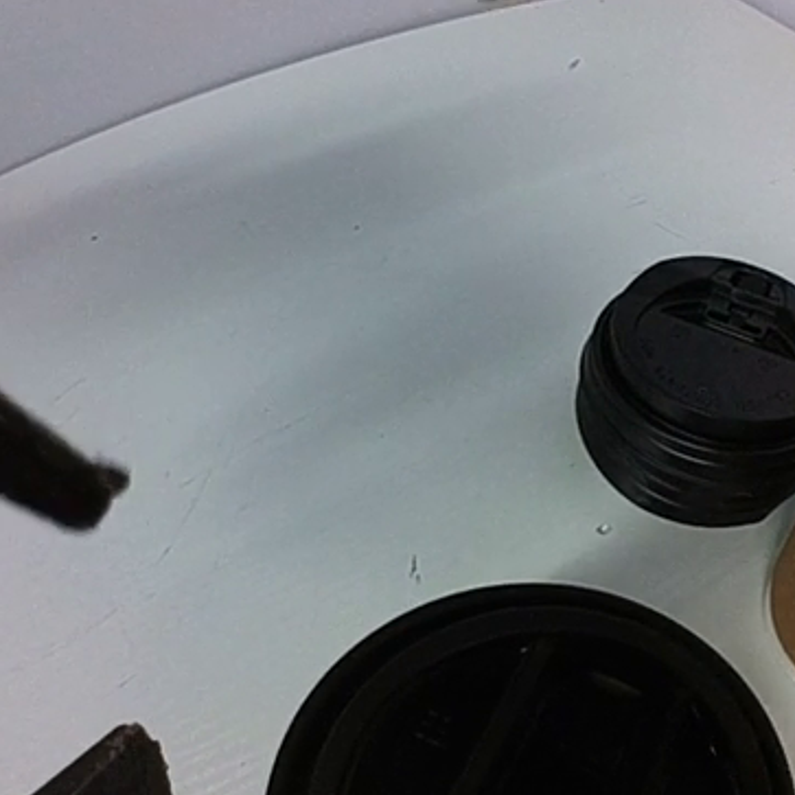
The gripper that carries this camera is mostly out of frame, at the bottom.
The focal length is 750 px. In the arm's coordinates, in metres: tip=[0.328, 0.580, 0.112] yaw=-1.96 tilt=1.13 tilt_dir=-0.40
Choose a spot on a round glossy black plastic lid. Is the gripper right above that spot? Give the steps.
Round glossy black plastic lid: pixel (531, 750)
Going straight down, the gripper lands at: (481, 789)
Error right in the picture ≈ 0.008 m
Error up in the picture ≈ 0.007 m
Picture right, in the arm's axes = (cos(yaw), sin(yaw)) = (cos(-1.96), sin(-1.96)) = (-0.379, -0.925)
Picture up, in the arm's axes = (-sin(yaw), cos(yaw)) = (0.925, -0.379)
Move = error right × picture right + error up × picture up = 0.008 × (-0.379, -0.925) + 0.007 × (0.925, -0.379) = (0.003, -0.010) m
Goal = tip + move = (0.328, 0.580) + (0.003, -0.010) = (0.331, 0.570) m
Distance to move = √(0.003² + (-0.010)²) = 0.010 m
Lined up (within 0.02 m)? 0.010 < 0.02, so yes
